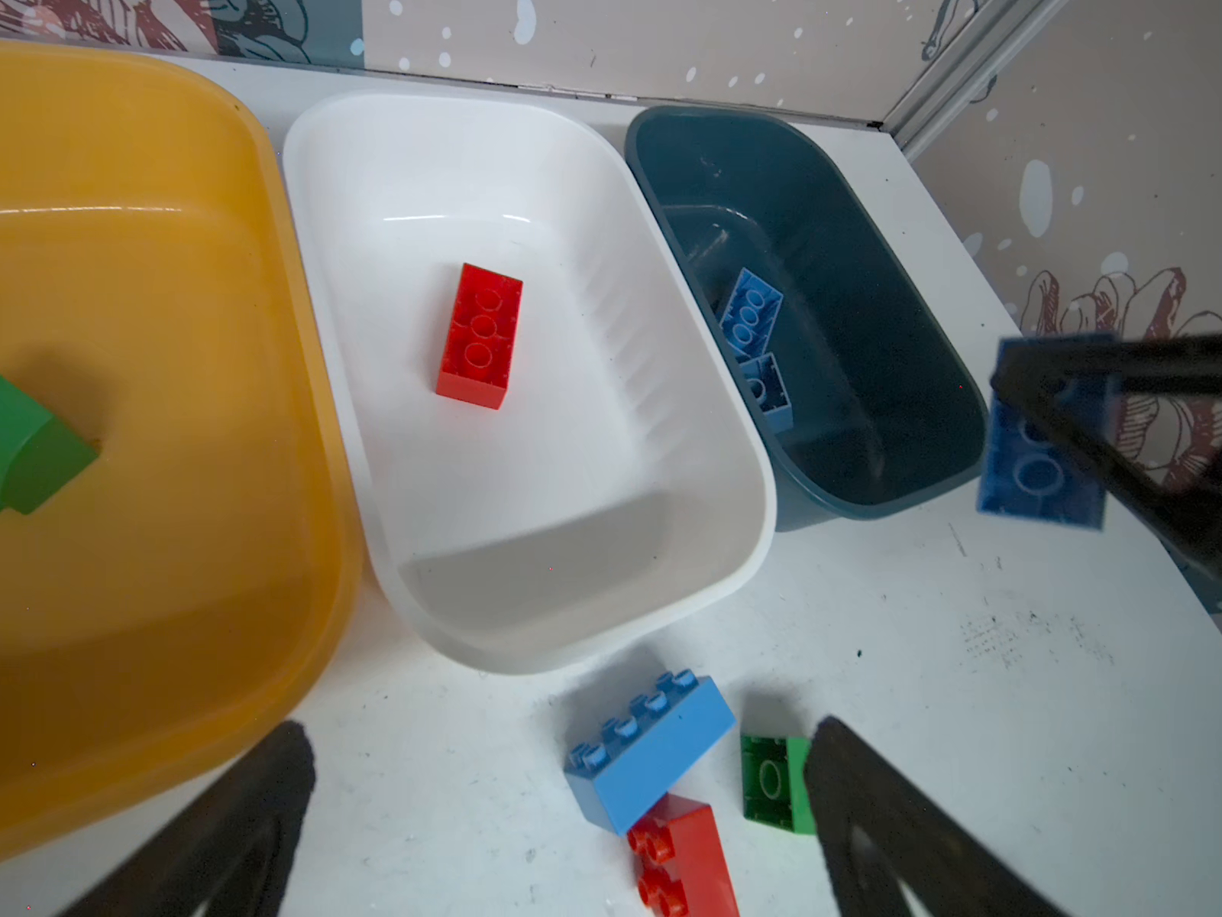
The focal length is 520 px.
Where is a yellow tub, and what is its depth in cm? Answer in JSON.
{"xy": [67, 654], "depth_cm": 17.3}
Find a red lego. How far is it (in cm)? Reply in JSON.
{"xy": [485, 310], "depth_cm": 25.5}
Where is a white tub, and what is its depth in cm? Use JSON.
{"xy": [567, 517], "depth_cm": 25.0}
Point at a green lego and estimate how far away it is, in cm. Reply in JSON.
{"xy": [1, 444], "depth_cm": 16.6}
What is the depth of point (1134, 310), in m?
0.441
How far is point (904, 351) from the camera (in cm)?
31.5
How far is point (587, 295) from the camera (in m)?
0.303
